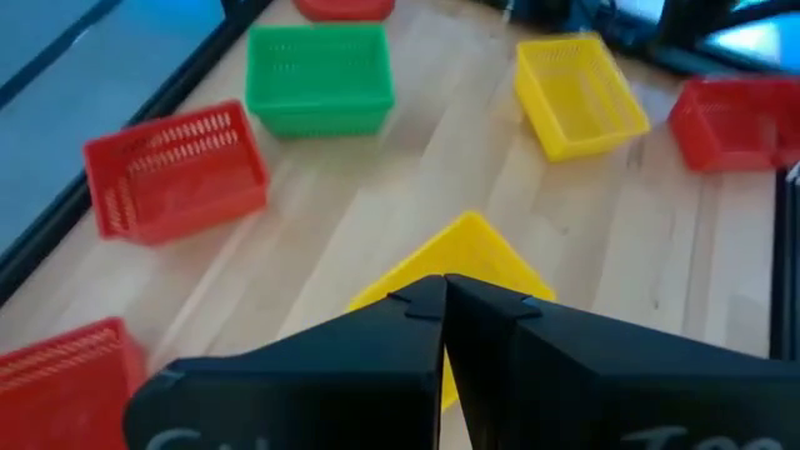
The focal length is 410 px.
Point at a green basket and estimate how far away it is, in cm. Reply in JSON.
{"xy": [309, 50], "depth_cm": 48.1}
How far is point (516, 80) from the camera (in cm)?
53.1
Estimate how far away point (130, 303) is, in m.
0.384
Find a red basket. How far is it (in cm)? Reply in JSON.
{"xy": [176, 173], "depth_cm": 44.3}
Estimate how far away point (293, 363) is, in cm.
4.6
